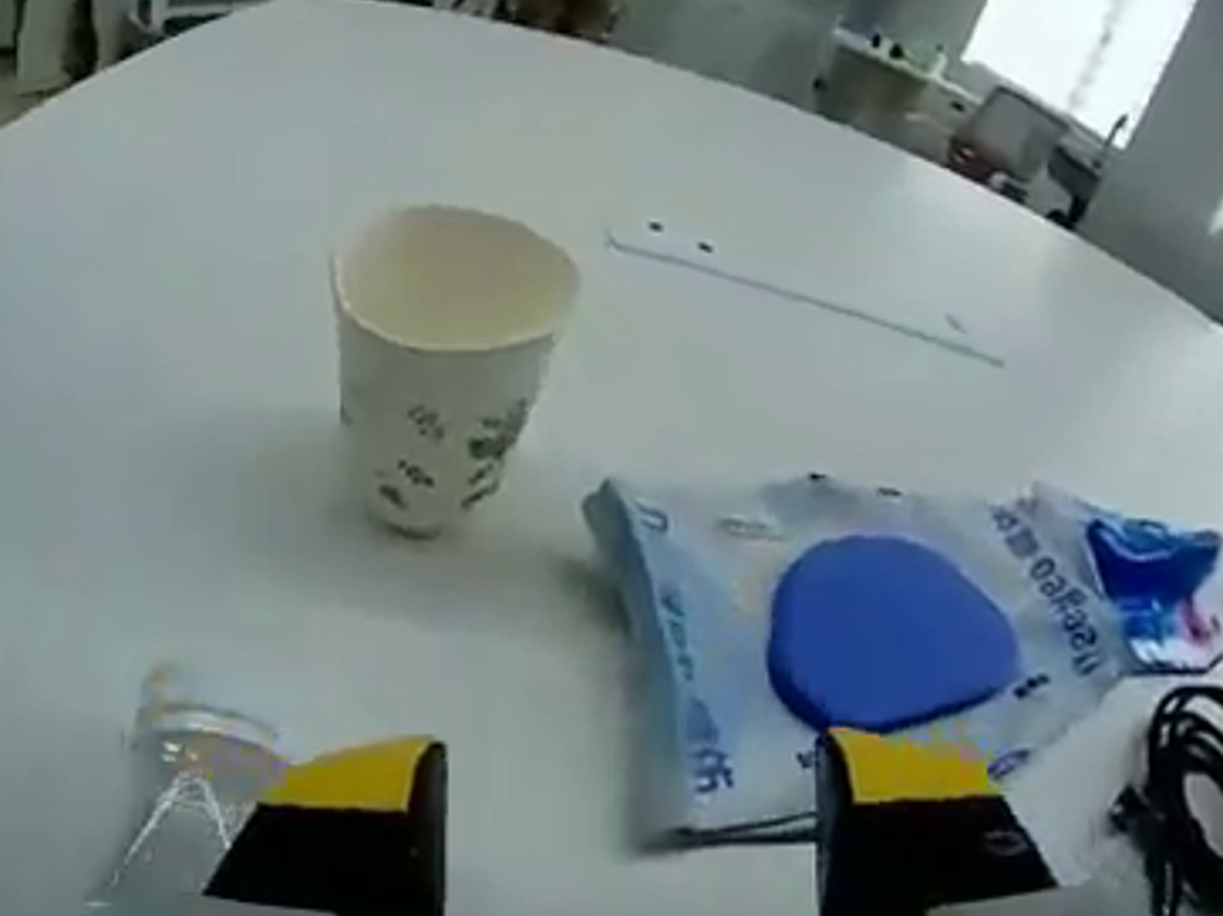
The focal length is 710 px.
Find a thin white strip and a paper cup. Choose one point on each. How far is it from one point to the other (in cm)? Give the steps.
Thin white strip: pixel (806, 291), depth ≈ 42.9 cm
Paper cup: pixel (436, 365), depth ≈ 15.5 cm
Offset across the image ≈ 16.8 cm
Depth offset = 42.9 − 15.5 = 27.4 cm
Distance = √(offset across the image² + depth offset²) = √(16.8² + 27.4²) = 32.1 cm
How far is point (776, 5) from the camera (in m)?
1.41
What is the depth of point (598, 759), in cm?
17.4
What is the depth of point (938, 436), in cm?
35.1
